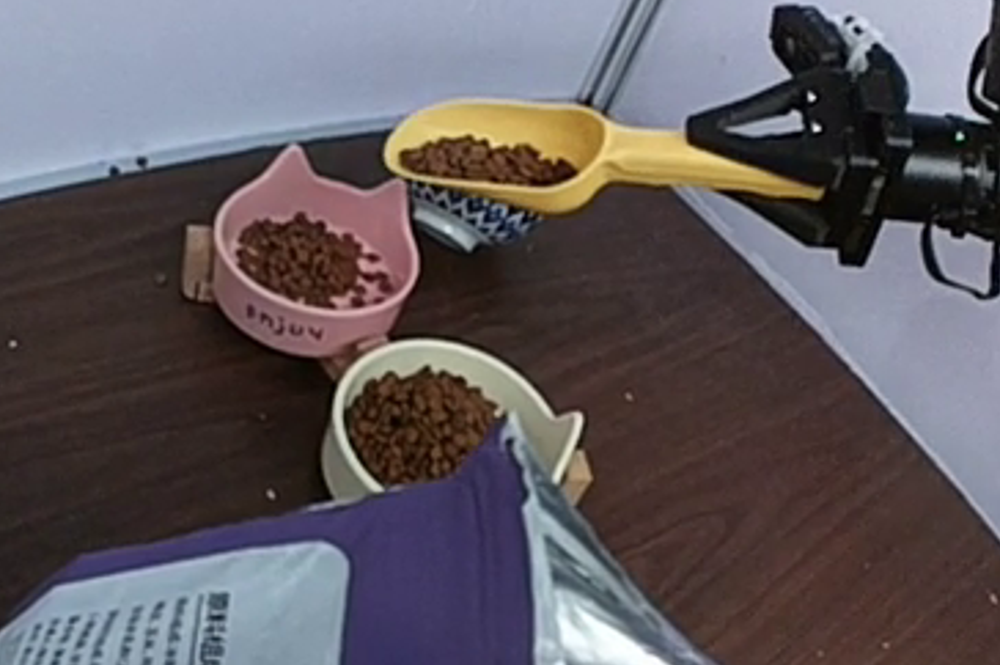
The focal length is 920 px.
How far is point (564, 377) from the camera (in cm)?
61.9
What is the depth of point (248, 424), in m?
0.514
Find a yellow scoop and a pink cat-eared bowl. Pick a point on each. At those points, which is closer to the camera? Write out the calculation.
Yellow scoop: pixel (611, 155), depth ≈ 43.0 cm
Pink cat-eared bowl: pixel (372, 212), depth ≈ 58.2 cm
Comparison: 43.0 < 58.2
Closer to the camera: yellow scoop
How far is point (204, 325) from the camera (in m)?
0.551
